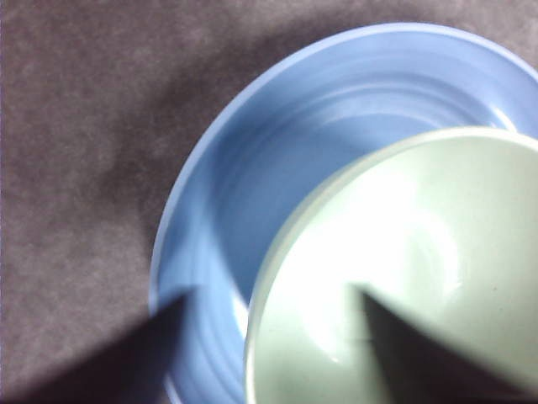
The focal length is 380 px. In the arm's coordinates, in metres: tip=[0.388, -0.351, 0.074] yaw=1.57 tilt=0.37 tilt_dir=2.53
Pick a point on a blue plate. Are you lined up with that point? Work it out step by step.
Blue plate: pixel (368, 87)
Where the gripper would land: (257, 267)
Gap right in the picture ≈ 0.045 m
Gap up in the picture ≈ 0.074 m
Picture right, in the arm's axes = (cos(yaw), sin(yaw)) = (cos(1.57), sin(1.57)) = (0.001, 1.000)
Picture up, in the arm's axes = (-sin(yaw), cos(yaw)) = (-1.000, 0.001)
Move = gap right × picture right + gap up × picture up = 0.045 × (0.001, 1.000) + 0.074 × (-1.000, 0.001) = (-0.074, 0.045) m
New position = tip + move = (0.388, -0.351) + (-0.074, 0.045) = (0.314, -0.306) m
Distance to move = √((-0.074)² + 0.045²) = 0.087 m
Lined up (within 0.02 m)? 0.087 ≥ 0.02, so no
